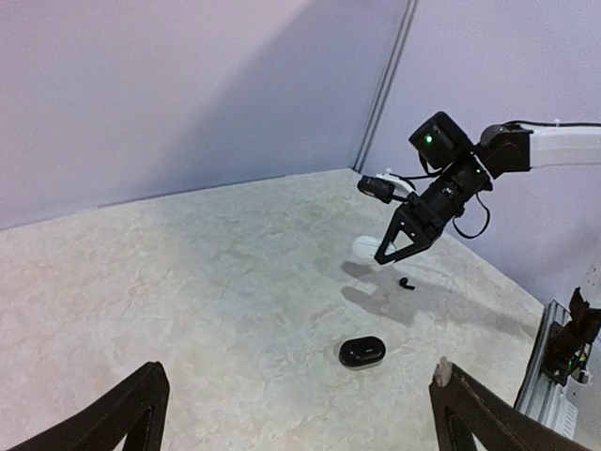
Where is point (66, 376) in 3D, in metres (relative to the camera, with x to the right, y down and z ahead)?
(-0.258, 0.173, 0.263)

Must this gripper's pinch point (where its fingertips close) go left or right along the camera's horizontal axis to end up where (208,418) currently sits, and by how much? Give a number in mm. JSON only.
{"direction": "left", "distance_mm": 94}

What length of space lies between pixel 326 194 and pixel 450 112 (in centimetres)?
41.9

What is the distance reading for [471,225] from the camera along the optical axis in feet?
2.609

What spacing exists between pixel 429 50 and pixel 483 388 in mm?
942

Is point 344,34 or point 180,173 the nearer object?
point 180,173

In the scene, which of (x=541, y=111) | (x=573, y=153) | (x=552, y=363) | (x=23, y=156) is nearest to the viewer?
(x=573, y=153)

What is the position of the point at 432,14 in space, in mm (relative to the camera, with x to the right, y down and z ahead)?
(388, -595, 736)

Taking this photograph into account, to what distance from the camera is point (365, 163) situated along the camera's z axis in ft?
3.381

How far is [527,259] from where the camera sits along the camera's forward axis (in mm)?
680

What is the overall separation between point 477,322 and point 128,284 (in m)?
0.595

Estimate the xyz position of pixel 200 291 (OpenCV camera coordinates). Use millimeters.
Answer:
(-138, 100, 433)

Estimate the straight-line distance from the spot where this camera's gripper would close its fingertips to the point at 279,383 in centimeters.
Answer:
28.9

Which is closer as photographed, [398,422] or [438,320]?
[398,422]

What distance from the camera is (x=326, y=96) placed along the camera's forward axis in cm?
78.3

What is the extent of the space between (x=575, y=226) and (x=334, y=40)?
0.746 metres

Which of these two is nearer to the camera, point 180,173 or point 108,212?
point 108,212

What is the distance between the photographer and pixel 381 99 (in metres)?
0.918

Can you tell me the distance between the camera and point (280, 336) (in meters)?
0.405

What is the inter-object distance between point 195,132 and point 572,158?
25.82 inches

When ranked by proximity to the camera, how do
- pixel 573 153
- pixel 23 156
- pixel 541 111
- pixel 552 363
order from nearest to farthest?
1. pixel 573 153
2. pixel 23 156
3. pixel 552 363
4. pixel 541 111

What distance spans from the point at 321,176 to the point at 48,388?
2.576 ft

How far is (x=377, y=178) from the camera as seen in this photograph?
457mm

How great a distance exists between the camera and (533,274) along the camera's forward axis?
0.670 metres

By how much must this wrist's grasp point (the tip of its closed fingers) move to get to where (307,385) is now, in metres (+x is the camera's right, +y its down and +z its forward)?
(0.011, 0.145, 0.258)

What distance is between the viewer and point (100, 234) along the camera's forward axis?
18.31 inches

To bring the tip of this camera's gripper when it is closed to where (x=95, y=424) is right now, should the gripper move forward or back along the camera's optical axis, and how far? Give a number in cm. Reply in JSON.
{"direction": "back", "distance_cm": 3.7}
